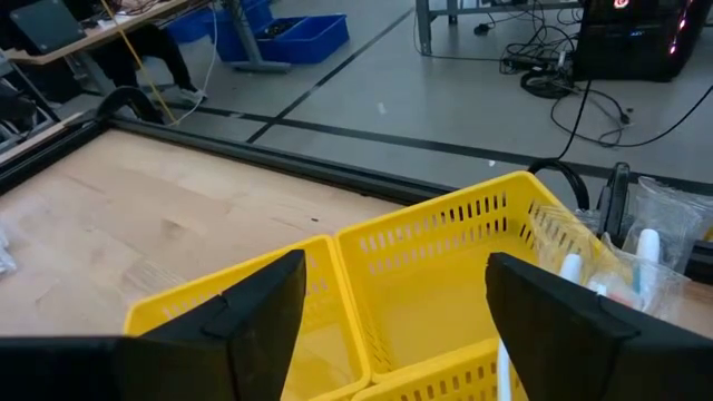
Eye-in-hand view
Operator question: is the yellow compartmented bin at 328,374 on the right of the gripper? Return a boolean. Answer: False
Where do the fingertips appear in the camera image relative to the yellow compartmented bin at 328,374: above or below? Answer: Above
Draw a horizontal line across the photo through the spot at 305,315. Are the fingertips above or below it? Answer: Above
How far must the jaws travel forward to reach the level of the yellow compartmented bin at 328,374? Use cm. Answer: 9.5
